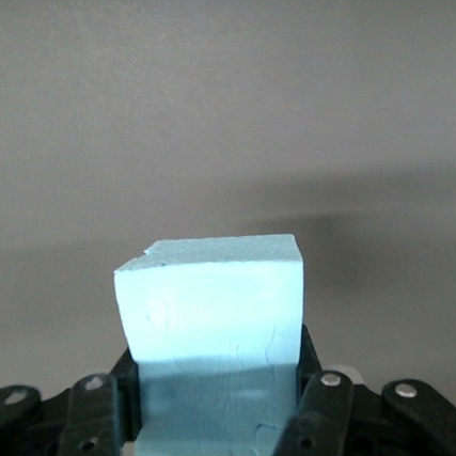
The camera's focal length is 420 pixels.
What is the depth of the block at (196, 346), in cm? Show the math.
Physical size ~ 5.4 cm
Endpoints: (129, 346), (299, 346)
Apparent size = 299 - 129 = 170 px
Distance = focal length * physical size / apparent size = 420 * 5.4 / 170 = 13.3 cm
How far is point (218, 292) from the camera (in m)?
0.126
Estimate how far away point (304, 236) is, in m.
0.348
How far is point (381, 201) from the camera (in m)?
0.342
